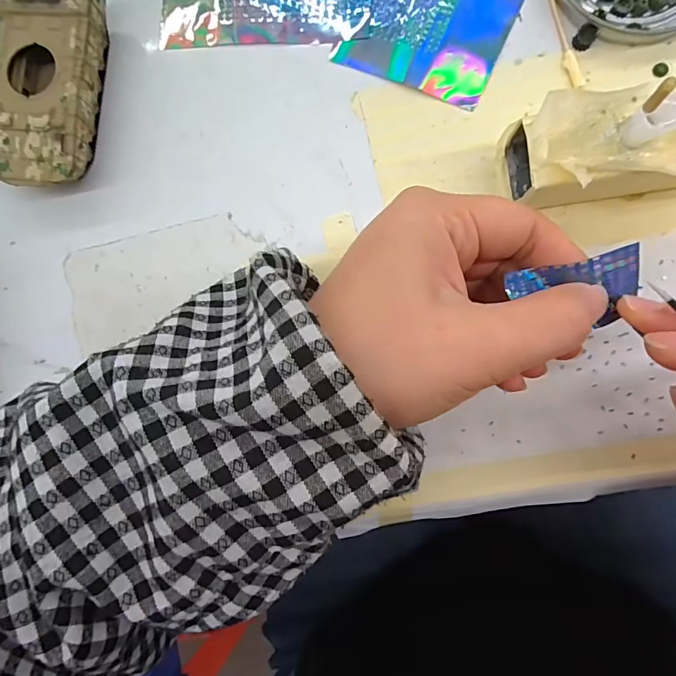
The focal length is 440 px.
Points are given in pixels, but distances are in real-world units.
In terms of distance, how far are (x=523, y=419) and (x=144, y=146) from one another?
225 millimetres

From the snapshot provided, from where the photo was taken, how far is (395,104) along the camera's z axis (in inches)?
8.14

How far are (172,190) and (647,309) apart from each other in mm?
206

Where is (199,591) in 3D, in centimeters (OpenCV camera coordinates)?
(-4.2, 7.7, 13.5)

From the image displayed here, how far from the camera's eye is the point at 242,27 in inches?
8.41

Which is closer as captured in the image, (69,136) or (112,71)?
(69,136)

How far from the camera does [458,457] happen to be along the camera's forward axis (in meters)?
0.202

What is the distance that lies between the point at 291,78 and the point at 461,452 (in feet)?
0.641

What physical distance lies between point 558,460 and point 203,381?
162mm

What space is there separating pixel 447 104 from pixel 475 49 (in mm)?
29

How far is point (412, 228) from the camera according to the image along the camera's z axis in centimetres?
13.8

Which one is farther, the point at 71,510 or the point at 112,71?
the point at 112,71

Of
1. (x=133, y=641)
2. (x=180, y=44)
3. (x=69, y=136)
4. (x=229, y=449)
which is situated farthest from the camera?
(x=180, y=44)

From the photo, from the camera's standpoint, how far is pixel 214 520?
4.96 inches

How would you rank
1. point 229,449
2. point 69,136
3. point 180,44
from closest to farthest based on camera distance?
point 229,449
point 69,136
point 180,44

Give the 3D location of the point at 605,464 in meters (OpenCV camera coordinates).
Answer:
(0.116, 0.055, 0.198)

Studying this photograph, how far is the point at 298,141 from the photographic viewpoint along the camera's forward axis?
0.694 feet

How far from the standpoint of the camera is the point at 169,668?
1.579 feet

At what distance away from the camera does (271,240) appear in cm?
21.2

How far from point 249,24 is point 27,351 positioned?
19.9cm

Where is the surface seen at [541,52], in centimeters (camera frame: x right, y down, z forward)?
(9.4, -13.3, 20.3)

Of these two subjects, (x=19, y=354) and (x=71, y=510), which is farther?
(x=19, y=354)

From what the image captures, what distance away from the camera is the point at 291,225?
0.211 meters
